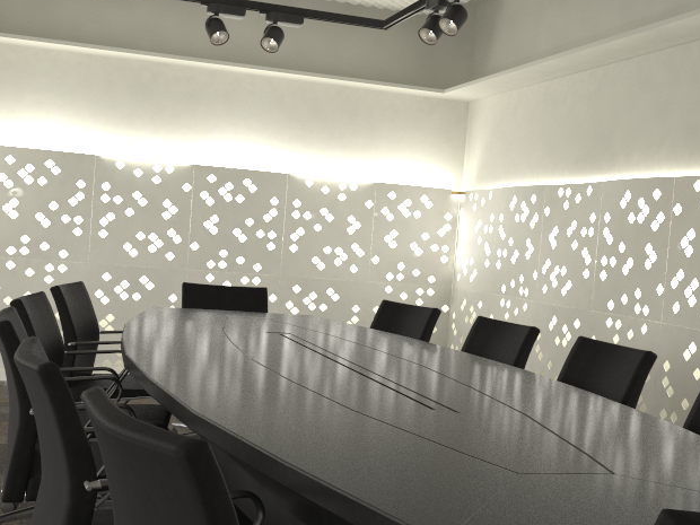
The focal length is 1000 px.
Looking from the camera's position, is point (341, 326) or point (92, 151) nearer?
point (341, 326)

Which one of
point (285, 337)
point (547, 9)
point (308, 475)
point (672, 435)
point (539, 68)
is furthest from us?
point (547, 9)

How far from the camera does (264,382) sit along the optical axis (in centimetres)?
240

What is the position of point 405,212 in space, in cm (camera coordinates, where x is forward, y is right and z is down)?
(677, 38, -33)

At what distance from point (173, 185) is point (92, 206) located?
51cm

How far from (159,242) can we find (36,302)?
9.76ft

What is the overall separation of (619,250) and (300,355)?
2.35 meters

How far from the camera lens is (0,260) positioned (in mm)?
5903

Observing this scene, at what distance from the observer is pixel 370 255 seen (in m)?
6.56

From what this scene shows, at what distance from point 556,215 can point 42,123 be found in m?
3.10

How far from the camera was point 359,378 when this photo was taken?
2607 mm

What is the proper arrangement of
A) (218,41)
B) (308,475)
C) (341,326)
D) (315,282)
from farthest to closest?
(315,282) > (218,41) > (341,326) > (308,475)

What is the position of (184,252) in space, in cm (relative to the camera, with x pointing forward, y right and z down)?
(620, -103, -6)

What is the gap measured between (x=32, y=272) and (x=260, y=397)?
429cm

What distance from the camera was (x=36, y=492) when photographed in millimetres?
2435

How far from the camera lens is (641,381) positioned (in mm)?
2957

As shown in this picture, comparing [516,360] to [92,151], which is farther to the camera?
[92,151]

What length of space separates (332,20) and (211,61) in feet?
4.79

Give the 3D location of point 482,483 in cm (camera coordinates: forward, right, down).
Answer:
(152, 20, 34)

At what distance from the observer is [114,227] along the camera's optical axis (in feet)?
19.9

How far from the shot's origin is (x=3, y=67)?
5.99 meters

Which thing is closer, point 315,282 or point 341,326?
point 341,326

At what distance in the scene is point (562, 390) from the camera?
2691mm
